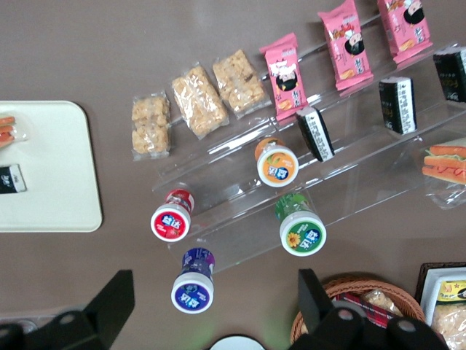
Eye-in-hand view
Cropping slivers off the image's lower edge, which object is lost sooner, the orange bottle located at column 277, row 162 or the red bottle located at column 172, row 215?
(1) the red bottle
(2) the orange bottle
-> 1
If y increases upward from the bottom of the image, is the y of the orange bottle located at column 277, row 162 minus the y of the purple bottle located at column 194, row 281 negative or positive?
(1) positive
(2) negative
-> 1
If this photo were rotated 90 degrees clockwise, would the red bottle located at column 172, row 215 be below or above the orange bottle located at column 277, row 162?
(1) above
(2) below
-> 1
